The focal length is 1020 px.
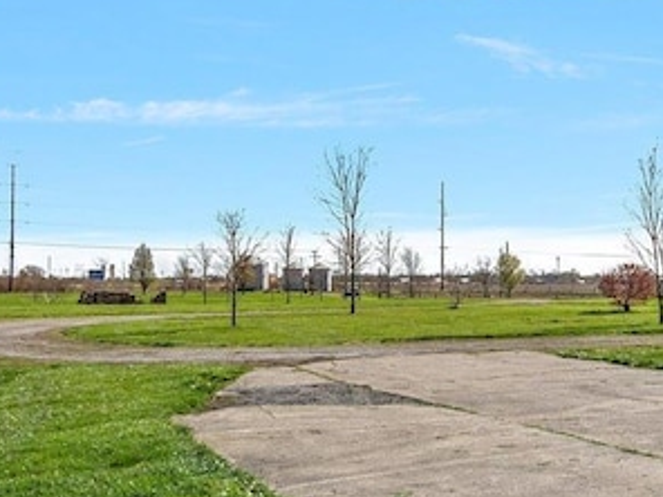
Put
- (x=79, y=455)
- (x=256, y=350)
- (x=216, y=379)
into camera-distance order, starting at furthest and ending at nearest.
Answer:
(x=256, y=350) > (x=216, y=379) > (x=79, y=455)

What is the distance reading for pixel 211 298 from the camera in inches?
2965

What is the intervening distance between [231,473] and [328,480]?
0.88 m

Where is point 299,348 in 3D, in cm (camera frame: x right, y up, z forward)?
(-74, -238, 2457)

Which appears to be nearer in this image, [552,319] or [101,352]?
[101,352]

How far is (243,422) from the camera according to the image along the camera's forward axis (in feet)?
38.4

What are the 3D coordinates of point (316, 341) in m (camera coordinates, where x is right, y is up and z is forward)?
(-0.35, -2.41, 26.63)

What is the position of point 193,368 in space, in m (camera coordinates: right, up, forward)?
(-2.49, -2.21, 19.24)

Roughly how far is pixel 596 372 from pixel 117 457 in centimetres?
944

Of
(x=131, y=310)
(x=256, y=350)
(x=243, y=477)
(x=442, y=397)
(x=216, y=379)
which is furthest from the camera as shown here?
(x=131, y=310)

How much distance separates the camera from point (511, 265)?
73.2 meters

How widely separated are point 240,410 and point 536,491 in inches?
248

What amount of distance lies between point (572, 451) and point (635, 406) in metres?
3.57

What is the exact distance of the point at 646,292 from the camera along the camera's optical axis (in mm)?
46831

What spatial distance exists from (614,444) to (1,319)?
38264 millimetres

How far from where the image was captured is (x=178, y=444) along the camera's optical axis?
33.0ft

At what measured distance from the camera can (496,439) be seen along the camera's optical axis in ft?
31.0

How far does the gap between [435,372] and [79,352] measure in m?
11.5

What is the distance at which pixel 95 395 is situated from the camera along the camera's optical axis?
15596 mm

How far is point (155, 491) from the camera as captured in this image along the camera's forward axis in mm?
7867

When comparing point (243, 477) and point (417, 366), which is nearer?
point (243, 477)

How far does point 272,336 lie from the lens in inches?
1114

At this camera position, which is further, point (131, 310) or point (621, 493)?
point (131, 310)
